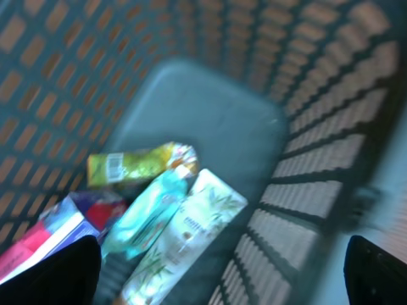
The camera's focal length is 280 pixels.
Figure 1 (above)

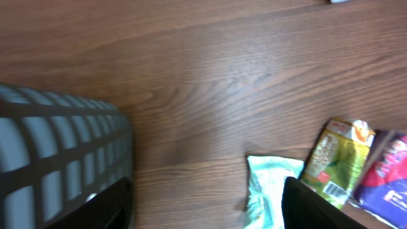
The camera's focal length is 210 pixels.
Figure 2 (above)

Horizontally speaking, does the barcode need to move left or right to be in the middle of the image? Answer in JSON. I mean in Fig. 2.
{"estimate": "left"}
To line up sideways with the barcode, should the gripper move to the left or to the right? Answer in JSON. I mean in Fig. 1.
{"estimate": "left"}
